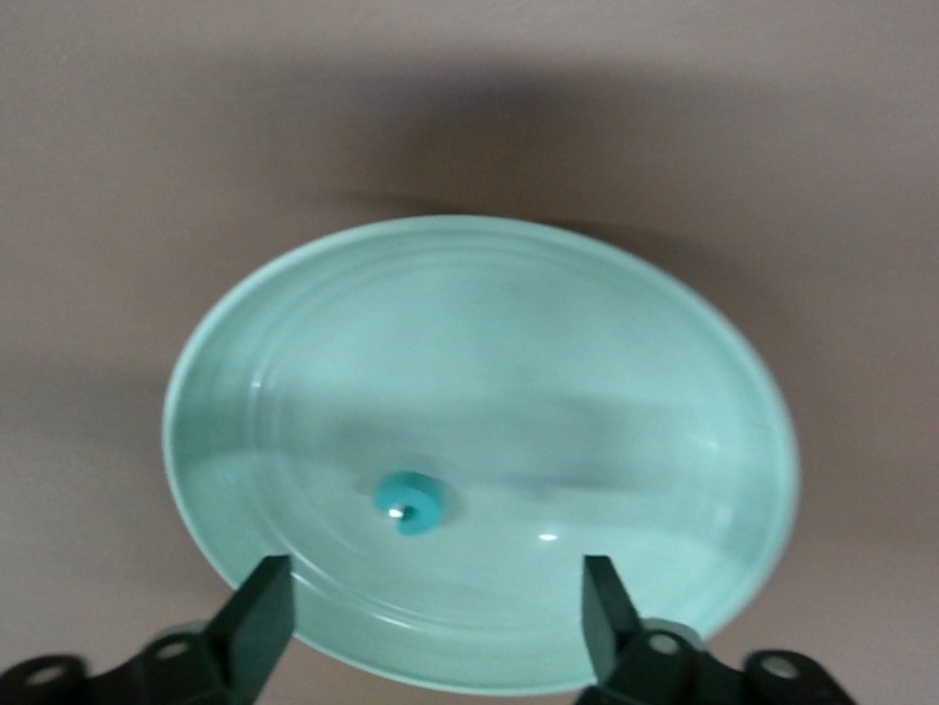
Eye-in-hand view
Q: How far ahead of your fingertips is the green plate near 587,367, counting only the way the gripper faces?
A: It's 0.017 meters.
Q: Say whether the arm needs to shift left or right to align with the green plate near 587,367.
A: I'm going with right.
